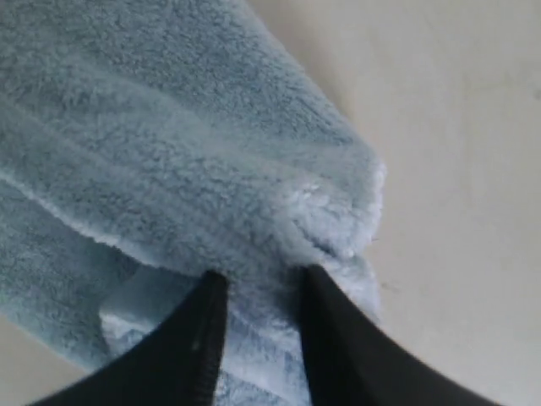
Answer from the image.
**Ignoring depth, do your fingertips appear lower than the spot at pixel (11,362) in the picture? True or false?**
false

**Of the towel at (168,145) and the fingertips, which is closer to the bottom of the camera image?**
the fingertips

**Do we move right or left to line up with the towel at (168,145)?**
left

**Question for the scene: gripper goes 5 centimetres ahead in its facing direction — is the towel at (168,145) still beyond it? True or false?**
false

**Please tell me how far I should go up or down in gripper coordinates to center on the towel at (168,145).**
up 3.9 centimetres

